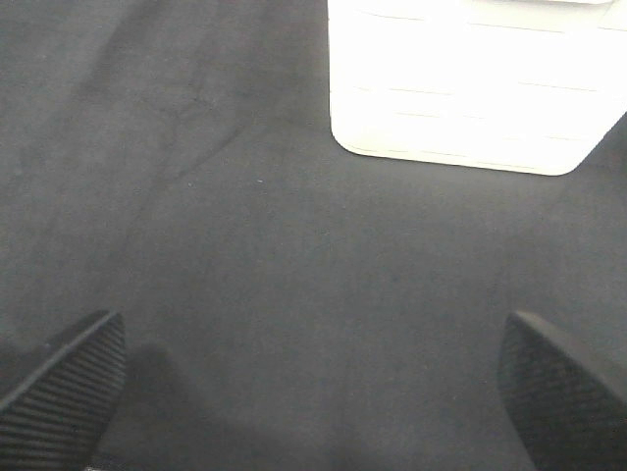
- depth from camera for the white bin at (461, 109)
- about 35.5 centimetres
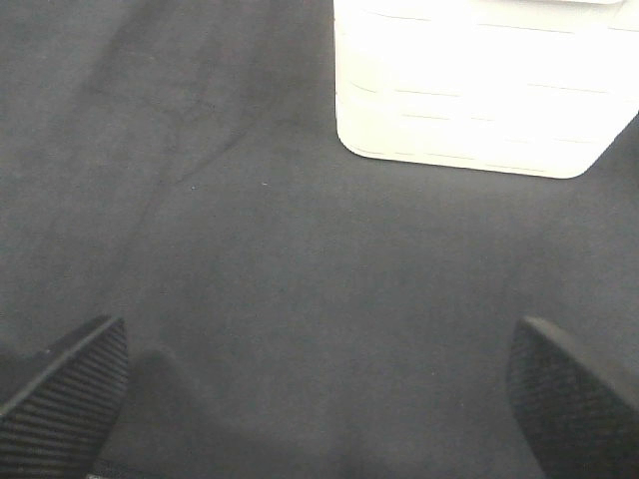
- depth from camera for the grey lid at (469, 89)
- about 34.0 centimetres
